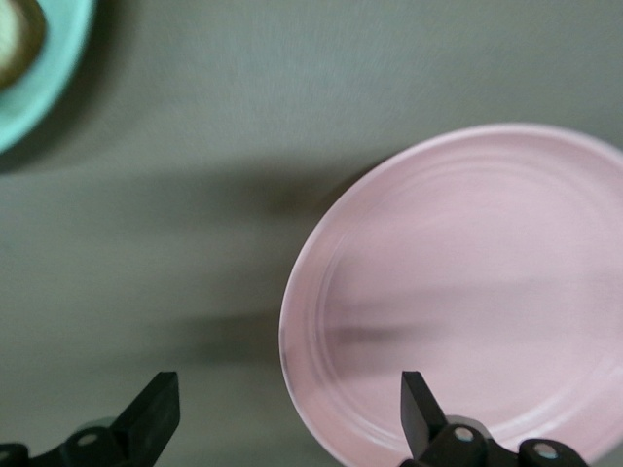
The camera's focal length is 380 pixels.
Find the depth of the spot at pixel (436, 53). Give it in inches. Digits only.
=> 6.7
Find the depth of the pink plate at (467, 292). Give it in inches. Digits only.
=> 7.6
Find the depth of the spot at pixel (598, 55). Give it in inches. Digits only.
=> 6.7
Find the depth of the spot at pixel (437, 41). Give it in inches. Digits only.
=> 6.6
